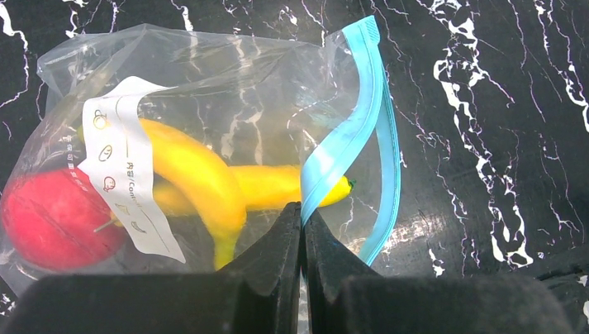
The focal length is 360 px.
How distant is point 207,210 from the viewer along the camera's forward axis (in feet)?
0.759

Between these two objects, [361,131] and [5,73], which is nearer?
[361,131]

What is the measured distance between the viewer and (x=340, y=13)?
33.5 cm

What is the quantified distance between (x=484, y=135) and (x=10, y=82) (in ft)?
1.385

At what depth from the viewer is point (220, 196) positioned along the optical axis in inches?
9.11

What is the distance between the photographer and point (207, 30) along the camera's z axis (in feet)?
1.048

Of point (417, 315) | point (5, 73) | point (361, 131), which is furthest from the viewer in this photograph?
point (5, 73)

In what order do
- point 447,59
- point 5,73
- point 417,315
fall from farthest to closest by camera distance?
1. point 447,59
2. point 5,73
3. point 417,315

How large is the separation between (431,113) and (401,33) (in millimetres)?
83

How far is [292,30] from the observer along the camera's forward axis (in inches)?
12.93

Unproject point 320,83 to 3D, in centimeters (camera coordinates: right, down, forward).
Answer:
(2.4, -7.6, 32.4)

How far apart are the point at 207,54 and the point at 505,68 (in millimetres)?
290

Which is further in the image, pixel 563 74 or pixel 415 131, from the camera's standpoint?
pixel 563 74

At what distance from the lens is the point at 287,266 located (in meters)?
0.086

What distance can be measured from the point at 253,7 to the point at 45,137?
20.4 cm

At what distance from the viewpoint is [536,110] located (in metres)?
0.351

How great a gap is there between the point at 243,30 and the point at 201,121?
3.61 inches

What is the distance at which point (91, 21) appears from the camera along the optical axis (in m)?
0.309

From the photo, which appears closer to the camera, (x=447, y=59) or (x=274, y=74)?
(x=274, y=74)

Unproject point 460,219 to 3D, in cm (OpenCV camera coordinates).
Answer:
(15.8, 5.0, 33.2)

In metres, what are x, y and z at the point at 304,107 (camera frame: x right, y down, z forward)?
(0.009, -0.053, 0.320)

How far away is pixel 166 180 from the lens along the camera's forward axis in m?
0.227

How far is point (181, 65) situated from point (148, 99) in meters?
0.041
